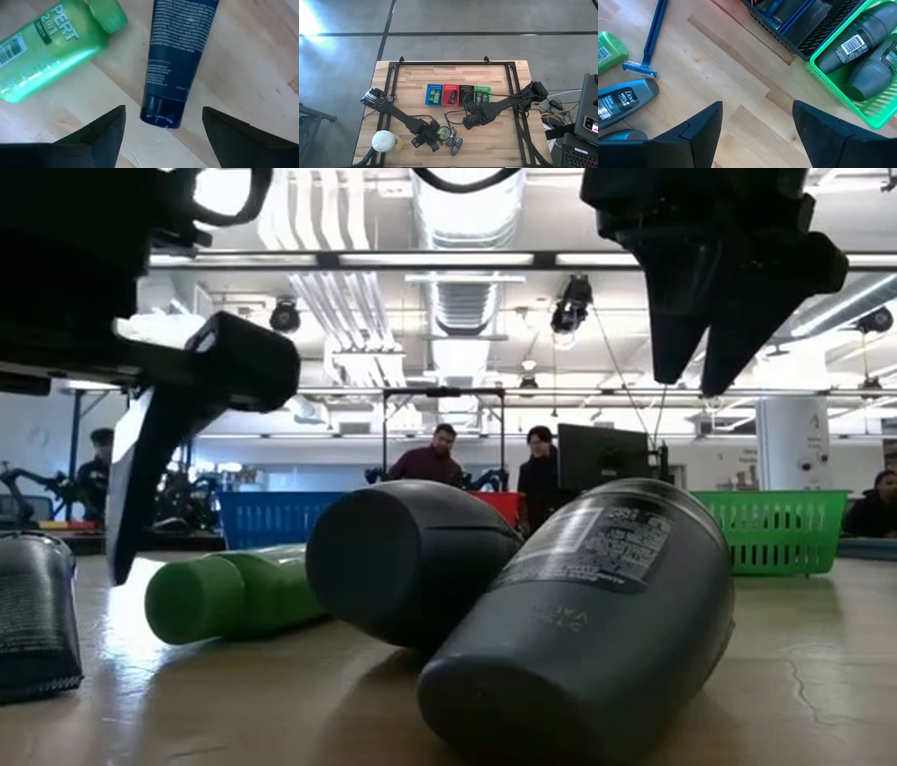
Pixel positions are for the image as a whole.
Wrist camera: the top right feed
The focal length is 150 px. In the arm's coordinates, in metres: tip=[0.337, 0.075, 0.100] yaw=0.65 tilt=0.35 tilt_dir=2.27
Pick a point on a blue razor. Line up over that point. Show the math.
Blue razor: at (649, 42)
Spot straight below the gripper: (755, 95)
Gap right in the picture ≈ -0.146 m
Gap up in the picture ≈ 0.072 m
Picture right, in the arm's axes = (cos(yaw), sin(yaw)) = (cos(0.65), sin(0.65)) = (0.796, 0.605)
Picture up, in the arm's axes = (-sin(yaw), cos(yaw)) = (-0.605, 0.796)
Move = gap right × picture right + gap up × picture up = -0.146 × (0.796, 0.605) + 0.072 × (-0.605, 0.796) = (-0.160, -0.031) m
Goal = tip + move = (0.337, 0.075) + (-0.160, -0.031) = (0.177, 0.044) m
Length of the move = √((-0.160)² + (-0.031)²) = 0.163 m
Lined up before the move (within 0.02 m)? 0.163 ≥ 0.02, so no
